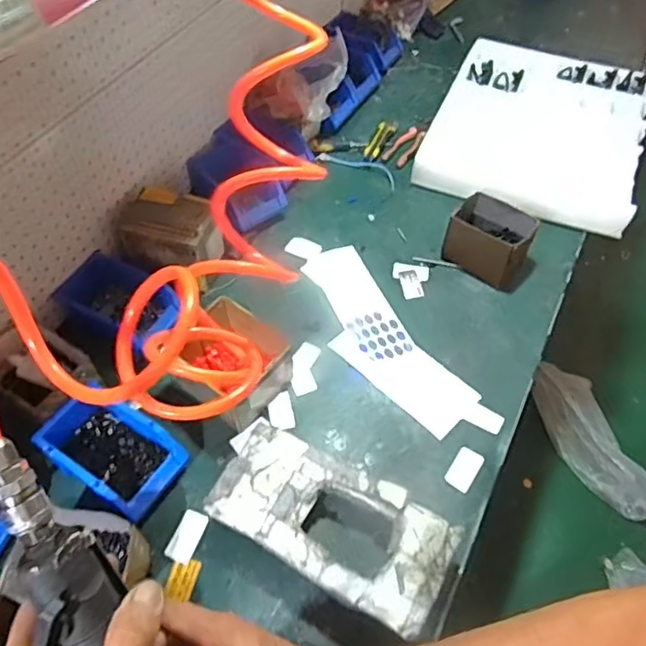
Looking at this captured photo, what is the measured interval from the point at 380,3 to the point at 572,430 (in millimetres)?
1293

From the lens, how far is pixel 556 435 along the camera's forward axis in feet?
5.43

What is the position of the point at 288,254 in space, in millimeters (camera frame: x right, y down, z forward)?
(-67, -133, 1110)

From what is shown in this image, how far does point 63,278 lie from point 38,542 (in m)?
0.73

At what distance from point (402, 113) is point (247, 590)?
3.830ft

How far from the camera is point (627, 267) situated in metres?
2.10

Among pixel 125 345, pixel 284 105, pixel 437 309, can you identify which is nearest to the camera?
pixel 125 345

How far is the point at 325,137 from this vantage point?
1.30m

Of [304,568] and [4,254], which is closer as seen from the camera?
[304,568]

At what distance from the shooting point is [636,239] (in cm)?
208.4

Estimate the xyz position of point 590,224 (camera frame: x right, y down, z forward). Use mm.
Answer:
(538, -198, 1152)

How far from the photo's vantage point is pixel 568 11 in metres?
1.67

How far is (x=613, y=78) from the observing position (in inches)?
54.86

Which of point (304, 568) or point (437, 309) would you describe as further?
point (437, 309)

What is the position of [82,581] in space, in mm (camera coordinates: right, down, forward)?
(-132, 142, 316)

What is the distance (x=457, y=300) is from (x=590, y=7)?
119.1 centimetres

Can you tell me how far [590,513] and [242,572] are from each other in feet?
3.71

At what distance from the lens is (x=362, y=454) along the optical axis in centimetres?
86.4

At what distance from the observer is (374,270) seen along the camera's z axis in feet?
3.56

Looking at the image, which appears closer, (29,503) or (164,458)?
(29,503)

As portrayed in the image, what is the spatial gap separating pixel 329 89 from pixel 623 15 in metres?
1.06

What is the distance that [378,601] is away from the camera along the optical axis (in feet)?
2.27

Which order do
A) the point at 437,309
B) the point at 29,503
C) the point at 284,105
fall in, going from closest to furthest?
1. the point at 29,503
2. the point at 437,309
3. the point at 284,105
